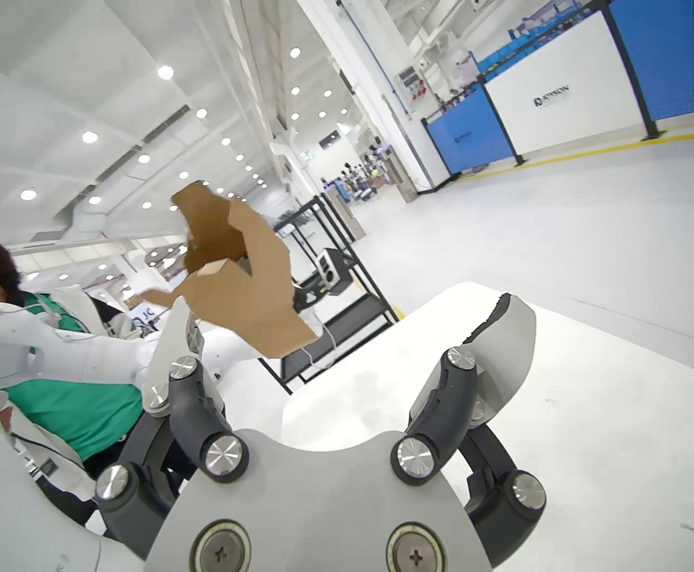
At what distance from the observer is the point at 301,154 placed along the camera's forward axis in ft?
20.256

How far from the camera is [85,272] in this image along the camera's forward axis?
499.8cm

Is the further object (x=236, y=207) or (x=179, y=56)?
(x=179, y=56)

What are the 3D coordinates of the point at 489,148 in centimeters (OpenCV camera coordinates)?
(227.5, -188.1, 328.5)

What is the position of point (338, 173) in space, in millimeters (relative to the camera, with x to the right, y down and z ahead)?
(343, -2631, 5945)

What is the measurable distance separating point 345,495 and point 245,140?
6.759m

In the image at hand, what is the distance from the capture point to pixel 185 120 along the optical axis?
4.067 m

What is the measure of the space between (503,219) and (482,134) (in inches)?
71.41

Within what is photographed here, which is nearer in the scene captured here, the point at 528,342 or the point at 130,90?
the point at 528,342

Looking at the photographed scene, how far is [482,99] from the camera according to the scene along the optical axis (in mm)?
2884

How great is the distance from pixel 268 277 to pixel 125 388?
0.798 m

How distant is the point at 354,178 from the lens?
581.7 cm

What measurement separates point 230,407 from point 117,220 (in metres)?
4.773

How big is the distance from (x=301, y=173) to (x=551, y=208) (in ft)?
16.107

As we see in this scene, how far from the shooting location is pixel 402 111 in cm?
391.0

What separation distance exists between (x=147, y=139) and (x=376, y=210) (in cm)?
412.0

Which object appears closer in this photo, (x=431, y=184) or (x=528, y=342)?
(x=528, y=342)

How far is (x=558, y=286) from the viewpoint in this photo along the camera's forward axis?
1294mm

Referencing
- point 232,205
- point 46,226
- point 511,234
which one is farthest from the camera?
point 46,226

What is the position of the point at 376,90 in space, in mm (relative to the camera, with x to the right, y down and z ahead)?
(831, -3005, 3775)

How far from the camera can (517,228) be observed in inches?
77.54

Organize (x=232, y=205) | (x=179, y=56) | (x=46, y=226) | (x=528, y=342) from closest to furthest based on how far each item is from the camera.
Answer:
(x=528, y=342), (x=232, y=205), (x=179, y=56), (x=46, y=226)

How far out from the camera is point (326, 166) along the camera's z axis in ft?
19.464
